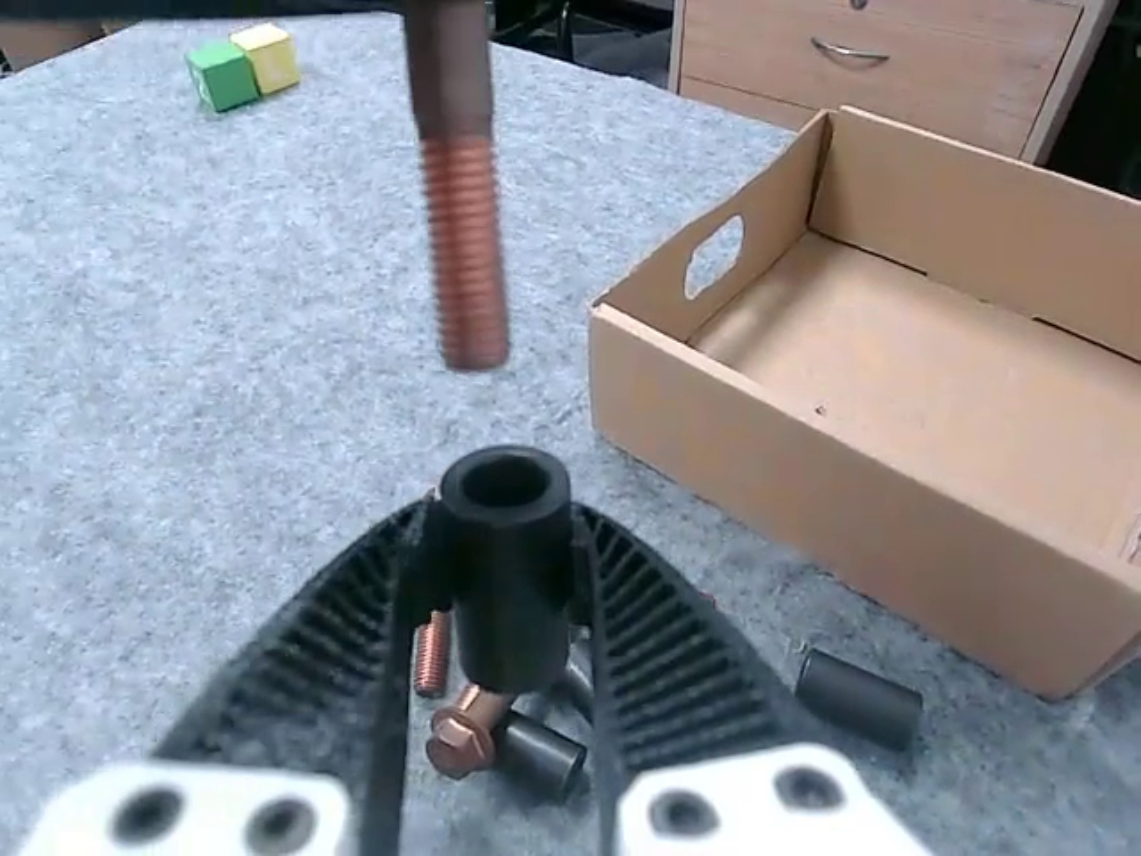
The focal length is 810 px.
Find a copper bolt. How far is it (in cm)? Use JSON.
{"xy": [460, 748], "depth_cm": 22.8}
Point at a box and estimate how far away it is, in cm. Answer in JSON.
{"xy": [901, 391], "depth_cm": 33.4}
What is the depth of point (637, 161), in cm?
46.3
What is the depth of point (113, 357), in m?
0.396
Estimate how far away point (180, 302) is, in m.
0.422
